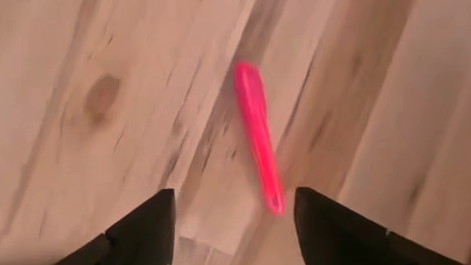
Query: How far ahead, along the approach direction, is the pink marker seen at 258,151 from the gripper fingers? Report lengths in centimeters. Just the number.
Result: 8.7
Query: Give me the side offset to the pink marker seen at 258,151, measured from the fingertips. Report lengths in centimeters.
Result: right: 1.9
